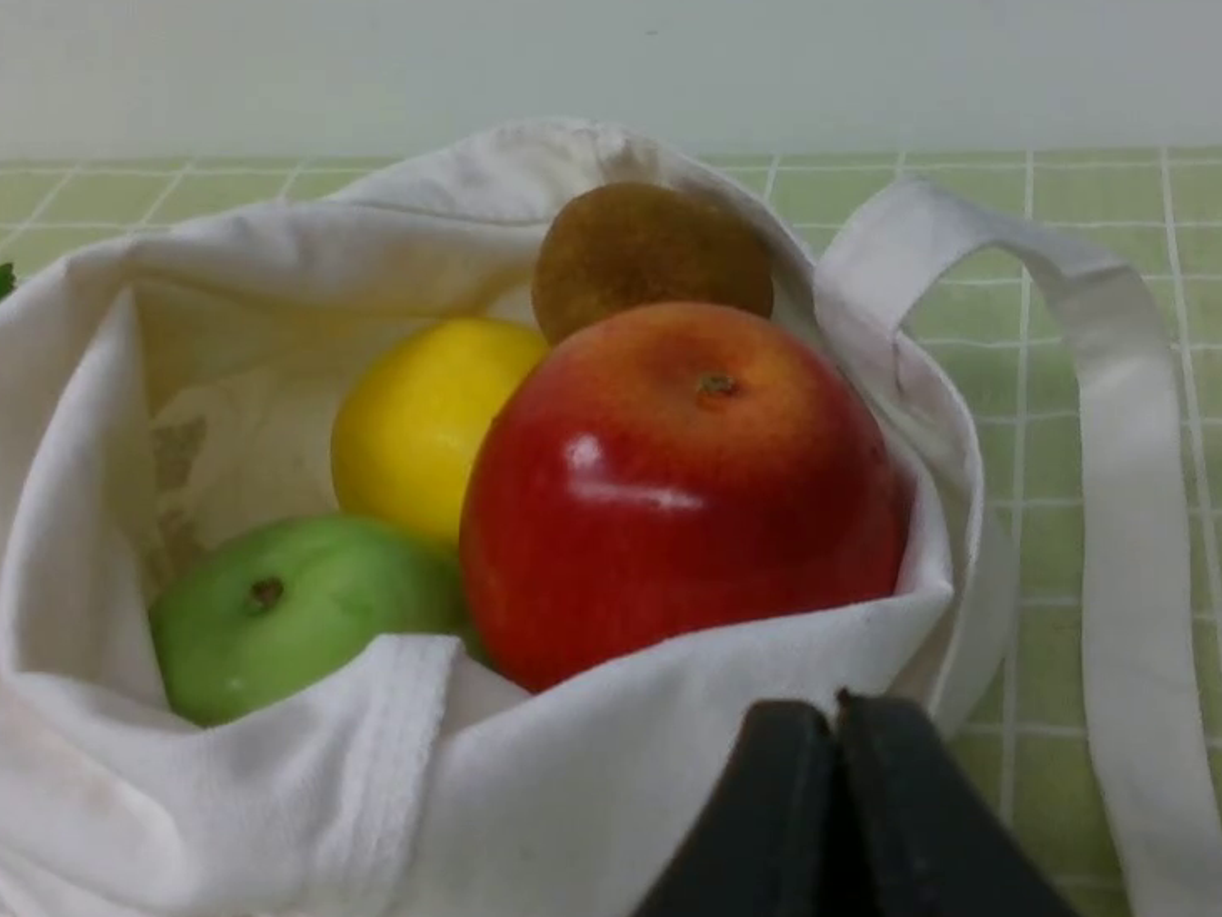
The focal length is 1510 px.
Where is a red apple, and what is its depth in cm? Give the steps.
Pixel: (681, 485)
Endpoints: (460, 534), (872, 420)
Size in the image = √((872 - 460)² + (534 - 420)²) = 427 px
True size ≈ 7.4 cm
Distance = focal length × true size / size in the image = 1510 × 7.4 / 427 = 26.2 cm
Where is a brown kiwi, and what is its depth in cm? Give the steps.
Pixel: (651, 253)
Endpoints: (534, 268), (765, 241)
Size in the image = √((765 - 534)² + (268 - 241)²) = 233 px
True size ≈ 4.8 cm
Distance = focal length × true size / size in the image = 1510 × 4.8 / 233 = 31.1 cm
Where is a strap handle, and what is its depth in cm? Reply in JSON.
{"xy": [1129, 526], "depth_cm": 35.7}
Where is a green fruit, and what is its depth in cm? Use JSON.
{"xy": [286, 608], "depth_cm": 26.9}
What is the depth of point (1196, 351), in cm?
45.7
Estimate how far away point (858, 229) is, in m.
0.307
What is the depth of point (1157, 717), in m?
0.322
